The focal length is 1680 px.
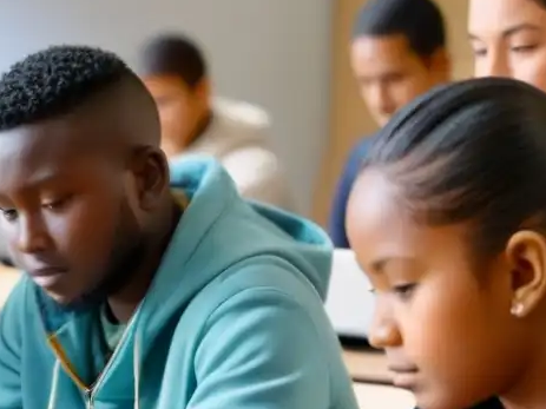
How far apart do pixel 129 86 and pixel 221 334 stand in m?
0.28

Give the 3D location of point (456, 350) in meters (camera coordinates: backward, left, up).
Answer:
(-1.23, -0.13, -0.11)

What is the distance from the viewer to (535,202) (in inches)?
48.6

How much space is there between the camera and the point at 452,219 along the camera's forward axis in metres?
1.22

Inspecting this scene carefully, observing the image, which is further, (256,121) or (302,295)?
(256,121)

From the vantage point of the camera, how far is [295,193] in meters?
5.87

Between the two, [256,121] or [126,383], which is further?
[256,121]

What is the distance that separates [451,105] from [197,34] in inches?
165

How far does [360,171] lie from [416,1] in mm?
2905

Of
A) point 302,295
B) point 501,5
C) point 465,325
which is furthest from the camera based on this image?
point 501,5

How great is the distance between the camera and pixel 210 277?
1690 mm

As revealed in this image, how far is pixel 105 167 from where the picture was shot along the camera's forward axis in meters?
1.65

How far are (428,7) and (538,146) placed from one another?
2968 millimetres

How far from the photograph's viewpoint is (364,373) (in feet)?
7.69

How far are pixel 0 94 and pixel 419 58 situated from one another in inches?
99.8

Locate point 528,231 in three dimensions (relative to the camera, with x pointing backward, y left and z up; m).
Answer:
(-1.22, -0.19, -0.02)

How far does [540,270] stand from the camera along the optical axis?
48.3 inches

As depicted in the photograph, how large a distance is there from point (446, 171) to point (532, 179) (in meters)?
0.06

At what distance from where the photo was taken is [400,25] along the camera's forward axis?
13.5 ft

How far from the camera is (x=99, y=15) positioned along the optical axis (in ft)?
16.4

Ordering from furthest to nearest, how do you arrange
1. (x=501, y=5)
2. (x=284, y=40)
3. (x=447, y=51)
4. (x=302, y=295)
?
1. (x=284, y=40)
2. (x=447, y=51)
3. (x=501, y=5)
4. (x=302, y=295)

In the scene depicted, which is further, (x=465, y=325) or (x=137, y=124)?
(x=137, y=124)

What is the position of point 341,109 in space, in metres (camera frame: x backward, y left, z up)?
(-6.00, -0.24, 0.34)
